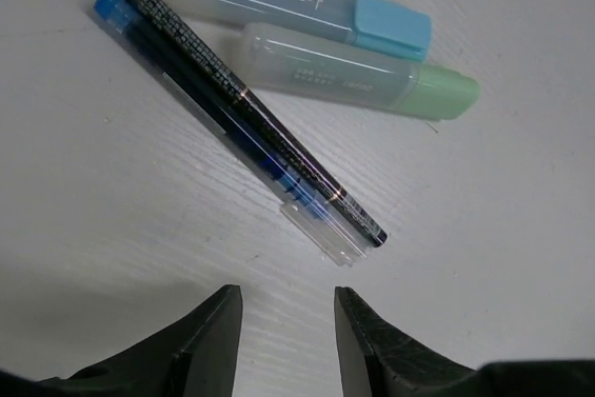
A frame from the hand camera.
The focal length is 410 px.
Suppose the green-capped highlighter located at column 280, row 59 is to be moved into the blue-capped highlighter located at column 374, row 23's column of the photo. Is the needed shift toward the right?
yes

If the image were rotated 180 degrees, which side of the green-capped highlighter located at column 280, row 59 would the blue-capped highlighter located at column 374, row 23 be on, left or right?
left

